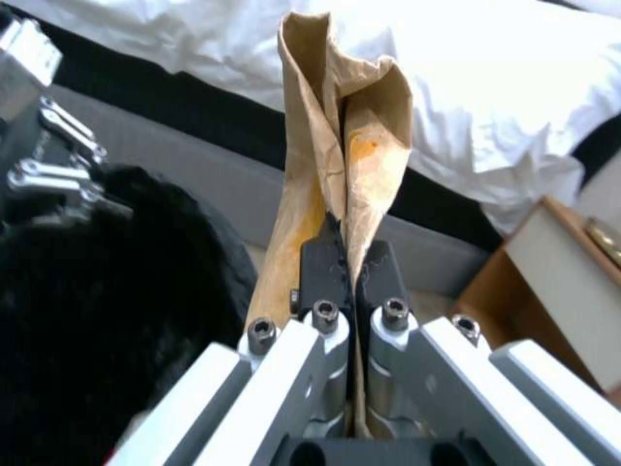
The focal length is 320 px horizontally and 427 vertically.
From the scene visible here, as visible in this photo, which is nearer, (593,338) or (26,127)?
(26,127)

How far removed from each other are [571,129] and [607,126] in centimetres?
18.4

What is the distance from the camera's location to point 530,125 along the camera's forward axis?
706mm

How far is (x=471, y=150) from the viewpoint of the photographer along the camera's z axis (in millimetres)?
763

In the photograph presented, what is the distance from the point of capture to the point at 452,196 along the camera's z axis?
3.238ft

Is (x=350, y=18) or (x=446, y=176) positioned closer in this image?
(x=350, y=18)

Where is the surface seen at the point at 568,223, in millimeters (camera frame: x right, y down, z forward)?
(677, -20, 818)

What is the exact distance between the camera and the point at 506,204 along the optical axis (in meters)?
0.903

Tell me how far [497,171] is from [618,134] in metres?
0.579

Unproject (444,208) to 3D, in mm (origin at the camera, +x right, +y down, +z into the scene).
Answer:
(430, -61, 1007)

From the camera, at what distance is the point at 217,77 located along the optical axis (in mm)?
623

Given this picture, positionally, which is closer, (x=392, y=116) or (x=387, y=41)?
(x=392, y=116)

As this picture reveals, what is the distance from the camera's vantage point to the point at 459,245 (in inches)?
43.03

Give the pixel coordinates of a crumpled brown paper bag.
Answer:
[342,142]

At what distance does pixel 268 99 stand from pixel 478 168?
0.523 m

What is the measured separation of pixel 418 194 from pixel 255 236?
1.627ft

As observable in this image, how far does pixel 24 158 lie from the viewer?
235 millimetres

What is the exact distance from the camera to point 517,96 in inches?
27.93
